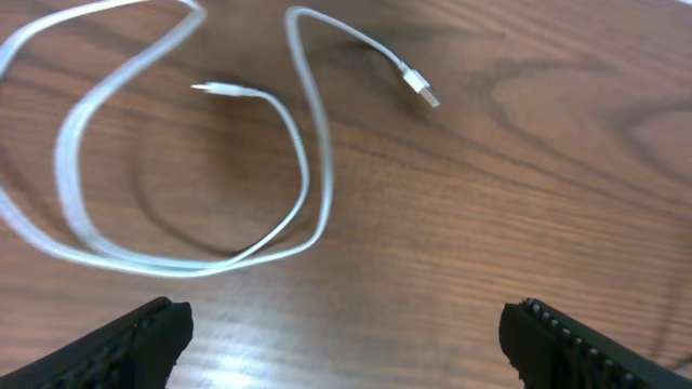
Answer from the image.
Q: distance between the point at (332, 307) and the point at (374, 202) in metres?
0.069
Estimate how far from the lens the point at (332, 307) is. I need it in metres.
0.212
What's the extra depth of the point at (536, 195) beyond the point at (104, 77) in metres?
0.048
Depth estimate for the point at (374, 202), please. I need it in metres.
0.218
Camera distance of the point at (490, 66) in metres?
0.235
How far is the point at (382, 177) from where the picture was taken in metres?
0.219
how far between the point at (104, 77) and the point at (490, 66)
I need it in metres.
0.235
